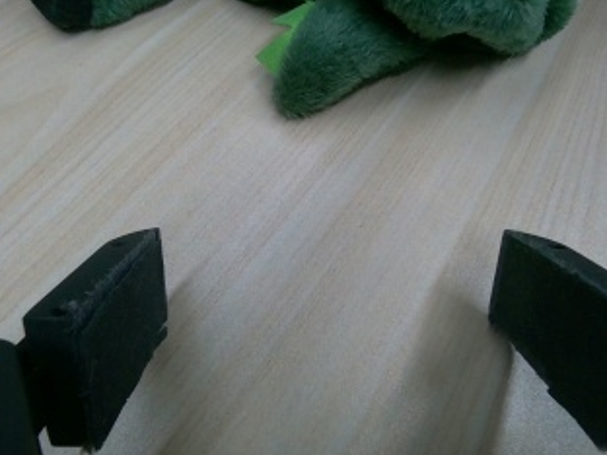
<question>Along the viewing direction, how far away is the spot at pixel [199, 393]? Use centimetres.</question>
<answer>Close to 9.5 centimetres.</answer>
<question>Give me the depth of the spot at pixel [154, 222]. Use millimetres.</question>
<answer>115 millimetres, roughly.</answer>
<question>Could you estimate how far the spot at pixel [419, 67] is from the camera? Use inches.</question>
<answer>The spot at pixel [419, 67] sits about 5.8 inches away.</answer>
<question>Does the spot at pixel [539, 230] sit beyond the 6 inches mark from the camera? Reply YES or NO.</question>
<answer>NO</answer>
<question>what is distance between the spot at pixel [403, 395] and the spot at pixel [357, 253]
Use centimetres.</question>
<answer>3.6 centimetres or so.</answer>
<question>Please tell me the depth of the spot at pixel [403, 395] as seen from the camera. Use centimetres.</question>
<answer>9.6 centimetres.</answer>
